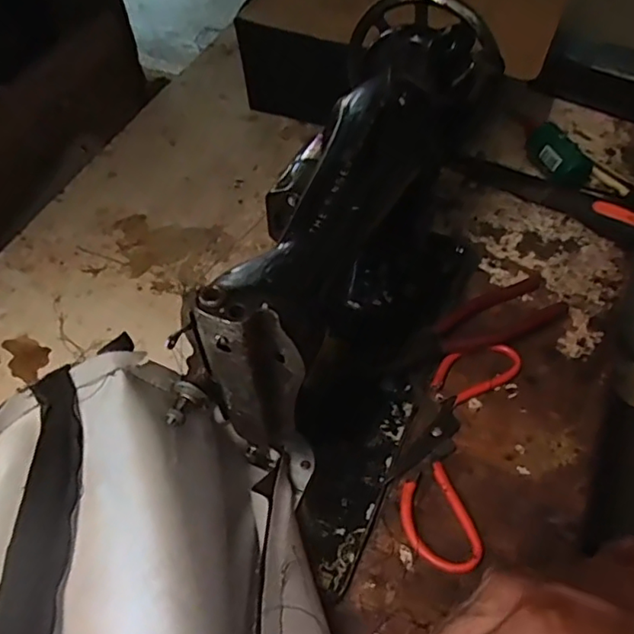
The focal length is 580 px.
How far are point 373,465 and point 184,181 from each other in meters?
0.383

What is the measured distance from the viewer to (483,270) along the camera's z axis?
0.571 m

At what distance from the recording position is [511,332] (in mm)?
516

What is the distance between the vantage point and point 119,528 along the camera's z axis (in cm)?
33.5

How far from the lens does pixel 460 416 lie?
18.55 inches

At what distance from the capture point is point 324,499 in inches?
16.94

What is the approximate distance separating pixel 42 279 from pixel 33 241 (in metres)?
0.051

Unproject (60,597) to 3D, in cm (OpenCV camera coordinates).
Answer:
(-14.4, 15.9, 32.7)

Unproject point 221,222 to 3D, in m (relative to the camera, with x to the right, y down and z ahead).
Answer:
(-0.096, -0.095, 0.616)

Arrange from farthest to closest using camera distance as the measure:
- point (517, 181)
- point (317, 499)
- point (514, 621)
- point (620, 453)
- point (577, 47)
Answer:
1. point (620, 453)
2. point (577, 47)
3. point (517, 181)
4. point (317, 499)
5. point (514, 621)

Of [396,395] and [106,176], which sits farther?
[106,176]

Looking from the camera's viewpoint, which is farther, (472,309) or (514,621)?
(472,309)

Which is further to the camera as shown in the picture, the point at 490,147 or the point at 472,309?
the point at 490,147

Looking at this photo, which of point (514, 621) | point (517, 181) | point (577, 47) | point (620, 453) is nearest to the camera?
point (514, 621)

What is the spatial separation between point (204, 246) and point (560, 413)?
37.1cm

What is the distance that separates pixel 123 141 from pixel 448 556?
0.555m

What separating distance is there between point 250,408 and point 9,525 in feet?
0.491

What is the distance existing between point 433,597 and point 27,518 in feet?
0.860

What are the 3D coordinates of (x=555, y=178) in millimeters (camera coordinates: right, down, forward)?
(258, -148, 621)

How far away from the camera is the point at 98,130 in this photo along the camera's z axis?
850mm

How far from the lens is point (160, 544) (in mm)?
317

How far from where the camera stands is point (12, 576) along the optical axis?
32.4 centimetres

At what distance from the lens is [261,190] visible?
0.641m
